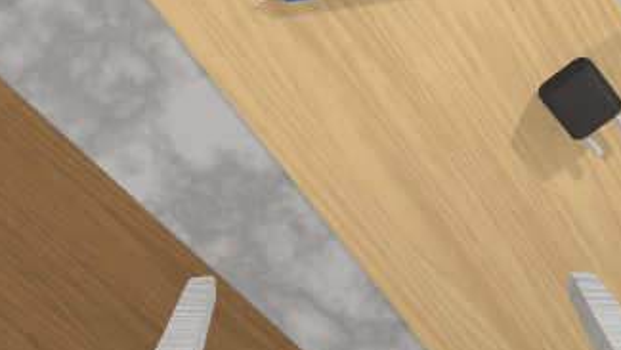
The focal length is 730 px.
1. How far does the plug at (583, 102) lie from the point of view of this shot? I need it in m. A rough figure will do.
0.38 metres.
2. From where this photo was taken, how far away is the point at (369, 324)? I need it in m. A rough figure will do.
0.47 metres.
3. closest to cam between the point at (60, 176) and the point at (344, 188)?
The point at (344, 188).
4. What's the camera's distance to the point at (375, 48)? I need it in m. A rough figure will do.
0.39 metres.
